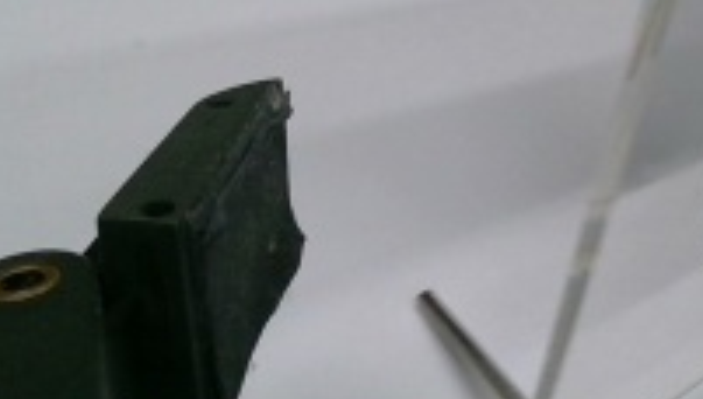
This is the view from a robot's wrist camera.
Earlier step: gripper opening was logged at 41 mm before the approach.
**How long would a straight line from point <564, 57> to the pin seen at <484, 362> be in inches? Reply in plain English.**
Straight line: 7.3 inches.

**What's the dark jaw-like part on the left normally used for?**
gripping and holding objects

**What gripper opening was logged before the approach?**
41 mm

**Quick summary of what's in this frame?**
A dark gripper finger with a worn-looking pad is on the left, with a thin metal rod and a long, partly translucent rod on the right against a pale background.

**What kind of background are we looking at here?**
It's a plain, pale white-grey background with soft shadows across it.

